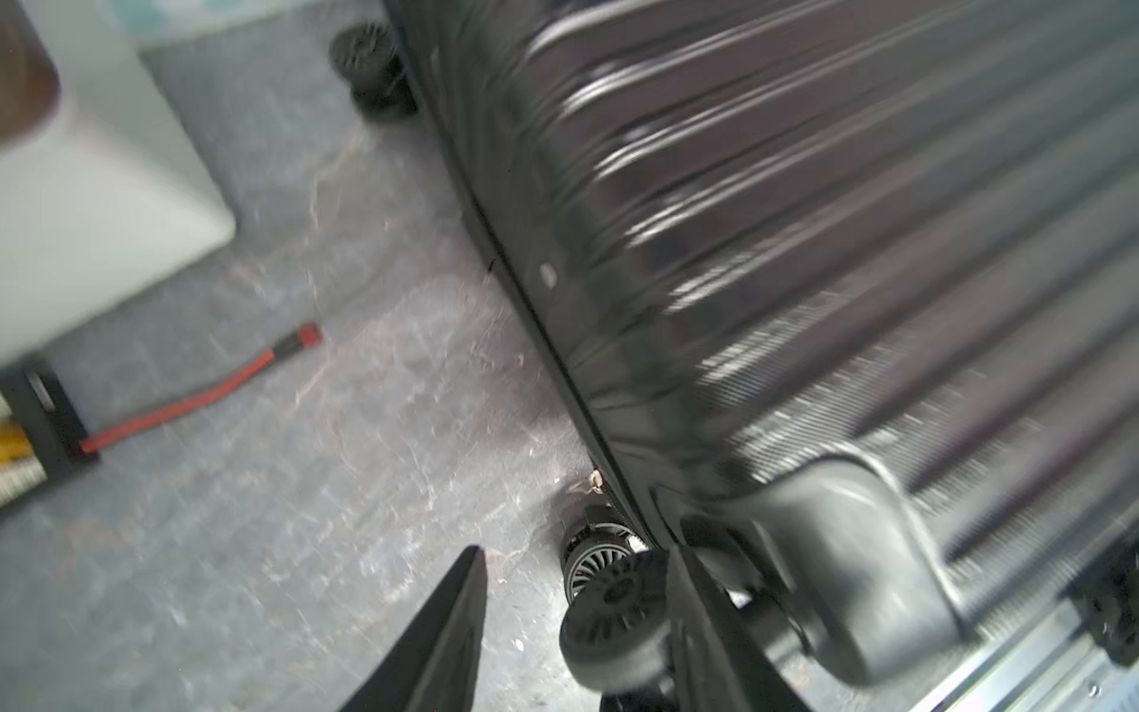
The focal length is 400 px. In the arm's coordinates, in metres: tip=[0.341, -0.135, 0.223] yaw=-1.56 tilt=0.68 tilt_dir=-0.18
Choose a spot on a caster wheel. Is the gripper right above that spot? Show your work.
Caster wheel: pixel (614, 624)
Spot straight below the gripper: (531, 478)
Offset right in the picture ~ 0.018 m
Offset up in the picture ~ -0.023 m
Picture right, in the arm's axes = (cos(yaw), sin(yaw)) = (cos(-1.56), sin(-1.56)) = (0.011, -1.000)
Picture up, in the arm's axes = (-sin(yaw), cos(yaw)) = (1.000, 0.011)
Move = offset right * picture right + offset up * picture up = 0.018 * (0.011, -1.000) + (-0.023) * (1.000, 0.011) = (-0.023, -0.018) m
New position = tip + move = (0.341, -0.135) + (-0.023, -0.018) = (0.318, -0.153) m
Distance to move = sqrt((-0.023)**2 + (-0.018)**2) = 0.029 m
Lined up (within 0.02 m)? 0.029 >= 0.02, so no
